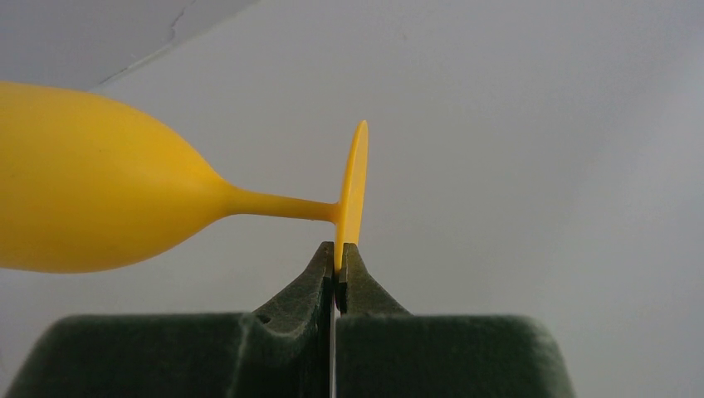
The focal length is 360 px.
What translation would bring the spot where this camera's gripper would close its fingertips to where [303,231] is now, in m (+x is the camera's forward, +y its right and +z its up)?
(0.199, -0.044, -0.010)

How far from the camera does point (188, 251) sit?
0.374m

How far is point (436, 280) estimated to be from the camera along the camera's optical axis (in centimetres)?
30.8

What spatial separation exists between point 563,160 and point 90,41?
489 millimetres

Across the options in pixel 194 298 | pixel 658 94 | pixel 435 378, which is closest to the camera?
pixel 435 378

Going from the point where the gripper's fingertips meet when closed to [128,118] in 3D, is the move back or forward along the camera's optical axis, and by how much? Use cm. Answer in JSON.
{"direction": "back", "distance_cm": 2.3}

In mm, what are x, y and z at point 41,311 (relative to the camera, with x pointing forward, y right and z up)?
(403, -355, -125)

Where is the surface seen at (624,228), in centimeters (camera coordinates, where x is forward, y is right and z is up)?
(28.7, 21.8, -2.2)

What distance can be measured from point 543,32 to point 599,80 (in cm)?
6.6

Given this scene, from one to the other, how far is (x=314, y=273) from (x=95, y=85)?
1.595 feet

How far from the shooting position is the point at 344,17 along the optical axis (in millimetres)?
371

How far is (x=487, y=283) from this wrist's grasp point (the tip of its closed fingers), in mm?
196

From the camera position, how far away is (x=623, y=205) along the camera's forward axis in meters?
0.289

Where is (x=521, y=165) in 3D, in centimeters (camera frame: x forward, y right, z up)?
(31.0, 14.5, 3.1)

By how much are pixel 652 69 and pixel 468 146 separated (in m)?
0.164

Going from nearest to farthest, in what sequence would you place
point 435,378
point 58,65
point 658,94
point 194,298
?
1. point 435,378
2. point 658,94
3. point 194,298
4. point 58,65

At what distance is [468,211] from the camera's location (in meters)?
0.312

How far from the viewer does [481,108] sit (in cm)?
32.5

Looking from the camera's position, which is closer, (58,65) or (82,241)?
(82,241)

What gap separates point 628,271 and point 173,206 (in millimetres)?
325

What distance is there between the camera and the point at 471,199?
0.313m

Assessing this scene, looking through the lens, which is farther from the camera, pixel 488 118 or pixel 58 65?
pixel 58 65

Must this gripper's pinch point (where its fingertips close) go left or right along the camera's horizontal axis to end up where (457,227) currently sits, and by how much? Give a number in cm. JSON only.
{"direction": "right", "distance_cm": 9.4}

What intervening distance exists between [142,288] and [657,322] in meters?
0.469

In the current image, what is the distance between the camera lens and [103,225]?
4.58 inches

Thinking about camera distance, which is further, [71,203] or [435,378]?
[71,203]

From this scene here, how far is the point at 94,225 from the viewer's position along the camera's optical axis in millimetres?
115
